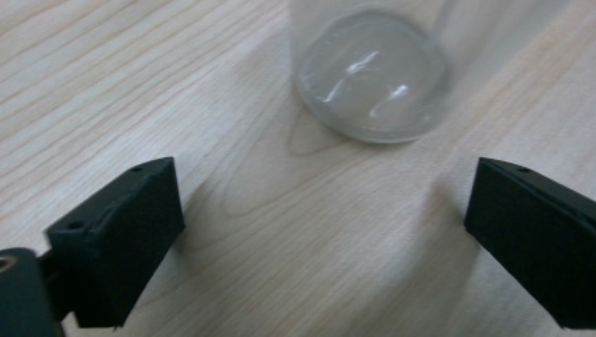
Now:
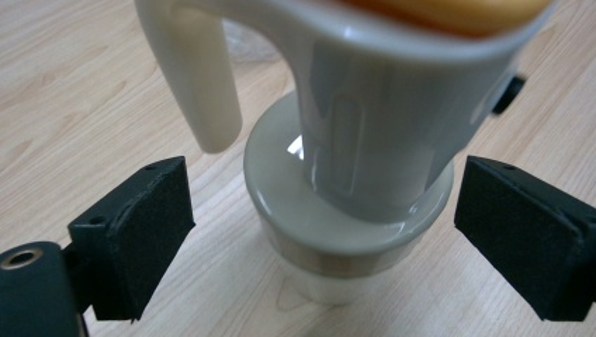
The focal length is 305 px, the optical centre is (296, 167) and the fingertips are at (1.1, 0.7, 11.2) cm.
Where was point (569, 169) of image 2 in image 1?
out of view
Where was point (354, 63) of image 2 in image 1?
out of view
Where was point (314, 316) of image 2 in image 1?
[348, 164]
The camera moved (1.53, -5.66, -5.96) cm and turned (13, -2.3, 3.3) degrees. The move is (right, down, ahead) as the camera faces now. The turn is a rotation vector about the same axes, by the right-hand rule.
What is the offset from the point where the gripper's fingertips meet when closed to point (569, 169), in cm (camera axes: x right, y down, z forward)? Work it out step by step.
Match in image 1: out of view, so can't triangulate
Depth by eye ≈ 19.5 cm
Right of the camera ≈ 17.7 cm
Down from the camera ≈ 0.1 cm
From the fingertips = (right, down, depth) - fingertips = (17.7, 0.1, 19.5) - (1.1, 0.7, 11.2) = (16.6, -0.6, 8.3) cm
Between the fingers? no
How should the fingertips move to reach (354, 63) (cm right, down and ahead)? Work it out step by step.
Match in image 1: out of view, so can't triangulate
Depth by eye ≈ 5.9 cm
Right of the camera = (x - centre x) · depth / focal length = (354 - 296) · 5.9 / 305 = 1.1 cm
Down from the camera = (y - centre y) · depth / focal length = (63 - 167) · 5.9 / 305 = -2.0 cm
From the fingertips = (right, down, depth) - fingertips = (1.1, -2.0, 5.9) - (1.1, 0.7, 11.2) = (0.0, -2.7, -5.3) cm
Between the fingers? no
